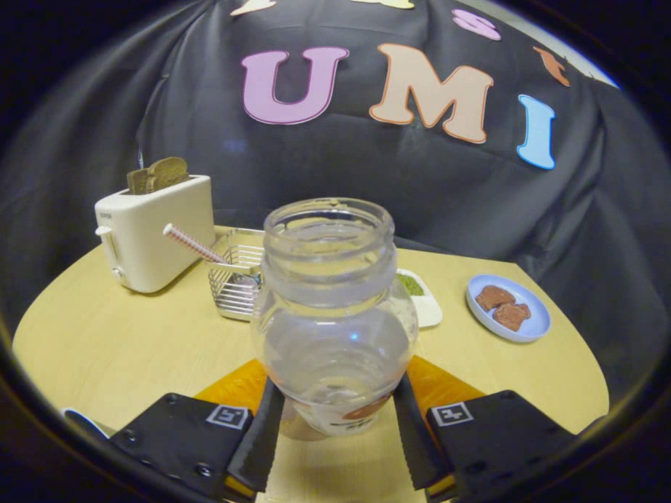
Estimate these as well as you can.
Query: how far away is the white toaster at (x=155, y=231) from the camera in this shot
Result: About 26.8 cm
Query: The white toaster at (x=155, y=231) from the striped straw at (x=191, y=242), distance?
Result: About 13.2 cm
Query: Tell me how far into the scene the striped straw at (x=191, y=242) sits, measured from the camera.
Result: About 20.7 cm
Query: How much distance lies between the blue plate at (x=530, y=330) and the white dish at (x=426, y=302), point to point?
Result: About 21.7 cm
